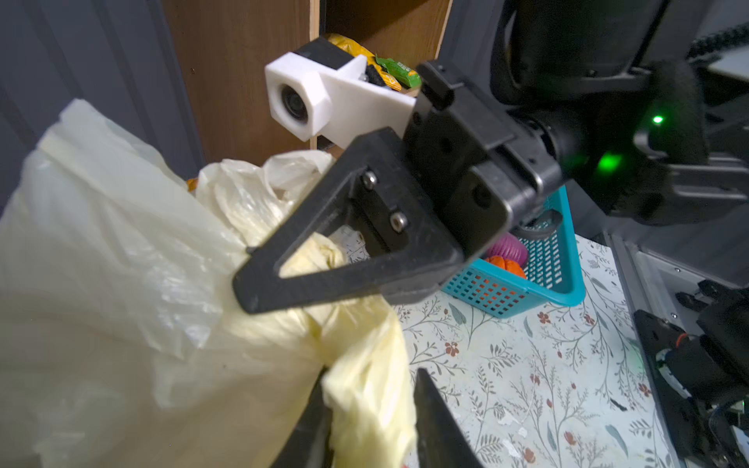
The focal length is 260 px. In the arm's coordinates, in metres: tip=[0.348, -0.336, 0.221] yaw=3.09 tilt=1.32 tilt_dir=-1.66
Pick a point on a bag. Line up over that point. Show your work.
Bag: at (131, 239)
Spot straight below the gripper: (372, 386)
Offset right in the image: about -0.083 m
Offset up in the image: about 0.027 m
Image right, in the arm's axes = (cos(yaw), sin(yaw)) = (cos(3.09), sin(3.09)) = (-0.999, 0.052)
Image up, in the arm's axes = (-sin(yaw), cos(yaw)) = (-0.052, -0.999)
Move = offset right * image right + offset up * image up = -0.083 * (-0.999, 0.052) + 0.027 * (-0.052, -0.999) = (0.082, -0.031) m
New position = tip + move = (0.348, -0.336) + (0.082, -0.031) = (0.430, -0.367) m
Distance to move = sqrt(0.082^2 + (-0.031)^2) = 0.088 m
Lined up before moving (within 0.02 m)? 0.088 >= 0.02, so no
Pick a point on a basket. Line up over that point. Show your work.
Basket: at (485, 286)
Spot straight below the gripper: (372, 386)
Offset right in the image: about 0.167 m
Offset up in the image: about 0.169 m
Image right, in the arm's axes = (cos(yaw), sin(yaw)) = (cos(3.09), sin(3.09)) = (-0.999, 0.052)
Image up, in the arm's axes = (-sin(yaw), cos(yaw)) = (-0.052, -0.999)
Move = offset right * image right + offset up * image up = 0.167 * (-0.999, 0.052) + 0.169 * (-0.052, -0.999) = (-0.176, -0.160) m
New position = tip + move = (0.348, -0.336) + (-0.176, -0.160) = (0.172, -0.496) m
Distance to move = sqrt((-0.176)^2 + (-0.160)^2) = 0.238 m
Lined up before moving (within 0.02 m)? 0.238 >= 0.02, so no
